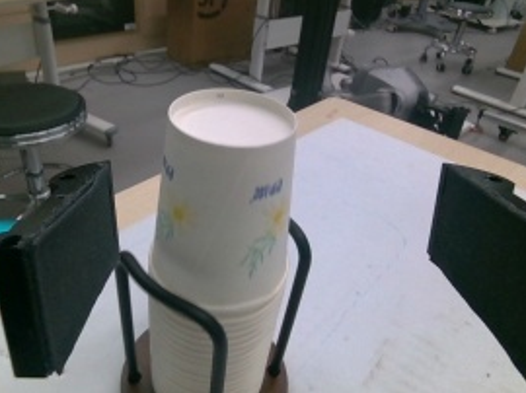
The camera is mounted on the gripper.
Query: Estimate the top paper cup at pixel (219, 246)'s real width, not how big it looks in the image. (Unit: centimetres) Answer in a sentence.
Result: To fit around the top paper cup at pixel (219, 246), the fingers should spread 5.4 cm.
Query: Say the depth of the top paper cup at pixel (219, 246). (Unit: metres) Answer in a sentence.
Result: Seen from the camera, the top paper cup at pixel (219, 246) lies at a depth of 0.173 m.
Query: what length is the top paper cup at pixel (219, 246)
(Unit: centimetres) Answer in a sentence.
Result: The object referred to as the top paper cup at pixel (219, 246) is roughly 9.6 cm long.
